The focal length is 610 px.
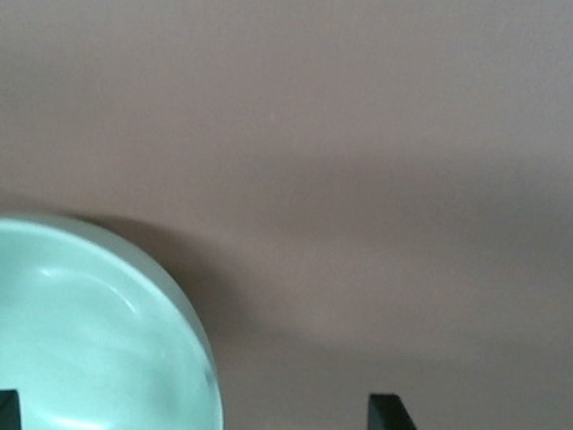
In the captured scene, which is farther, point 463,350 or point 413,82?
point 463,350

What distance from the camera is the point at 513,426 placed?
0.261 metres

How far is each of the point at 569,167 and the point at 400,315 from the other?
0.083m

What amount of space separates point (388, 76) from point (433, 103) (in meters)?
0.019

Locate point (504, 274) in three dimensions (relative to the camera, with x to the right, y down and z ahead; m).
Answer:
(0.083, 0.023, 0.242)

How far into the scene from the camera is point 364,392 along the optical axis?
0.845ft

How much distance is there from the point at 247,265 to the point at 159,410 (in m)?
0.070

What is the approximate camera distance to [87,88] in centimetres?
22.1

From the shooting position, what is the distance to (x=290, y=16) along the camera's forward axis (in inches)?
8.40

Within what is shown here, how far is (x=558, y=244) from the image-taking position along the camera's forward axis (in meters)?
0.238

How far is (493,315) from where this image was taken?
0.247 m

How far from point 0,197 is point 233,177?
9.4 cm

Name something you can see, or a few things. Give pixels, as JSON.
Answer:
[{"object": "green bowl", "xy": [24, 380]}]

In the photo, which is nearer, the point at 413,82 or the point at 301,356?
the point at 413,82

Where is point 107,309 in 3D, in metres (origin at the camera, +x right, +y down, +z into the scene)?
(-0.073, 0.038, 0.245)

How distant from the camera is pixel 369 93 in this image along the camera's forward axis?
22.1cm

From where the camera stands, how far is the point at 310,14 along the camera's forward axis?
21.3 cm

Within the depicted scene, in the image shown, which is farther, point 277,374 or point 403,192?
point 277,374
